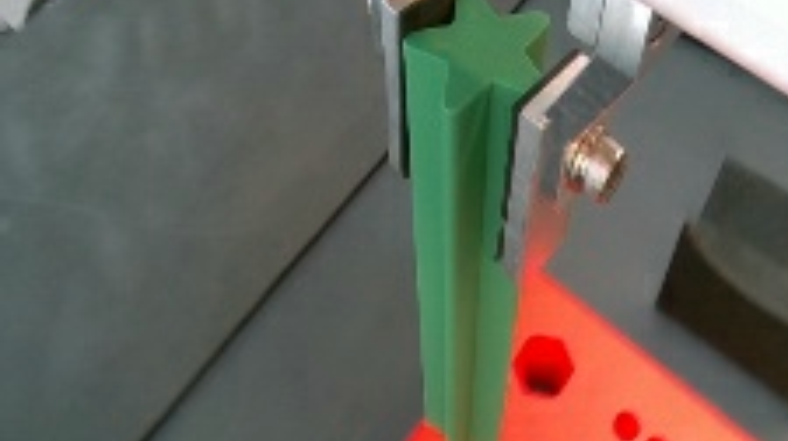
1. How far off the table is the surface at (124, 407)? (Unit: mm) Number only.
24
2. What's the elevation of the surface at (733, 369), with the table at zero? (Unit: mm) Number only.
0
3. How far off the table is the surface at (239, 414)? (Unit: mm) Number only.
0
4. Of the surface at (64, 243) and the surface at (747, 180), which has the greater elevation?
surface at (64, 243)
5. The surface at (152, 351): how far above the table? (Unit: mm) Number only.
31
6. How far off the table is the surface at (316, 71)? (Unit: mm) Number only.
66
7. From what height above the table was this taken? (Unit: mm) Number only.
362
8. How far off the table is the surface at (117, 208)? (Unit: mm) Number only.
85
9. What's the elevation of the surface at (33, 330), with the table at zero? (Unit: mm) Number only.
74
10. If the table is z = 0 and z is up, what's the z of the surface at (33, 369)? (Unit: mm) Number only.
63
